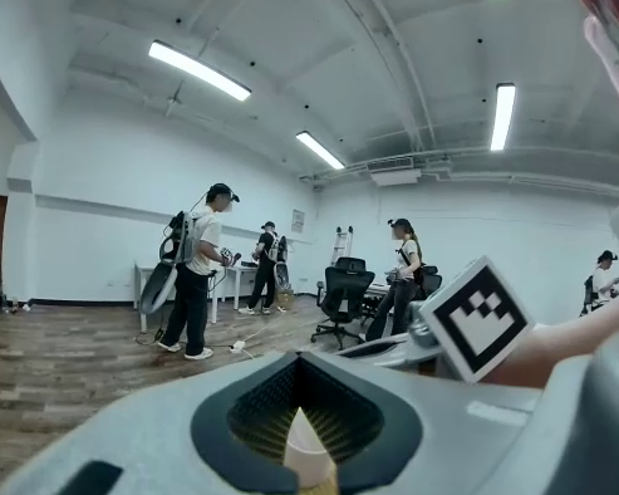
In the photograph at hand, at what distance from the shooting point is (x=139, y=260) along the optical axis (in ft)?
7.230

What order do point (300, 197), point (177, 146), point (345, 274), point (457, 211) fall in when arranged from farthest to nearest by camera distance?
1. point (300, 197)
2. point (457, 211)
3. point (177, 146)
4. point (345, 274)

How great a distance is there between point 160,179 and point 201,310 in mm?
2320

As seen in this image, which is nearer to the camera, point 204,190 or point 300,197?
point 204,190

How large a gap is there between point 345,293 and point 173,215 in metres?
2.808

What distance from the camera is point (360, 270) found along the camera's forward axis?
2.054 meters

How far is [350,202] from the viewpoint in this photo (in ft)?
15.382

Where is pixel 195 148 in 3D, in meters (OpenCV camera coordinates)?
(-1.910, -1.734, 2.744)

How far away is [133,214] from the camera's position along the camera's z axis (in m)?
2.109

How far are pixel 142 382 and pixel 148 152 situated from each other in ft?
9.998

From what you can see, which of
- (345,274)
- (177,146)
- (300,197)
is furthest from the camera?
(300,197)

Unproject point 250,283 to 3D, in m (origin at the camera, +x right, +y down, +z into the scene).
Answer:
(-1.177, 0.712, 3.612)

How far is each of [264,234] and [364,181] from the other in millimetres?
2946

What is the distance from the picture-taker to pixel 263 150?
370.3 centimetres

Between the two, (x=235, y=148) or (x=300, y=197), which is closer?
(x=235, y=148)

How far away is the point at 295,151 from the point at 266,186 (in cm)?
104.4

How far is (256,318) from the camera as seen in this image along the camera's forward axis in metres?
2.746

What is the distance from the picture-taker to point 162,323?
183.6 cm

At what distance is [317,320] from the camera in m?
3.066

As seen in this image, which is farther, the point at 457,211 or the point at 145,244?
the point at 457,211

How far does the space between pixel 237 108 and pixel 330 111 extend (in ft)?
5.055

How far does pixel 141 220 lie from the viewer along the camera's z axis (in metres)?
2.207

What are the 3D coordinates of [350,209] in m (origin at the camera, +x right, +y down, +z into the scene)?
(1.029, -0.954, 4.665)
